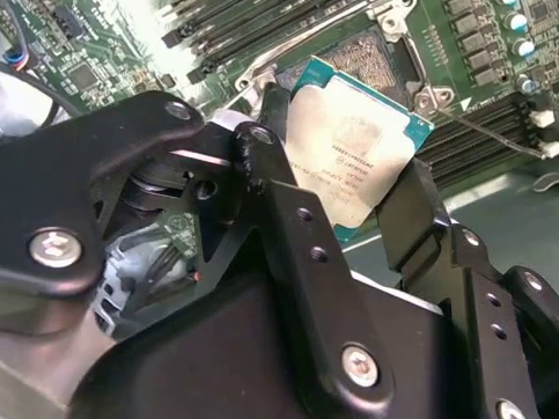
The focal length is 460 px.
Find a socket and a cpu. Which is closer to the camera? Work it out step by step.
Socket: at (377, 54), depth ~ 24.0 cm
Cpu: at (351, 149), depth ~ 14.4 cm
Comparison: 14.4 < 24.0
Answer: cpu
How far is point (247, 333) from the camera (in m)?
0.066
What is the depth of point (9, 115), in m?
0.271
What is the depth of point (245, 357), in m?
0.063
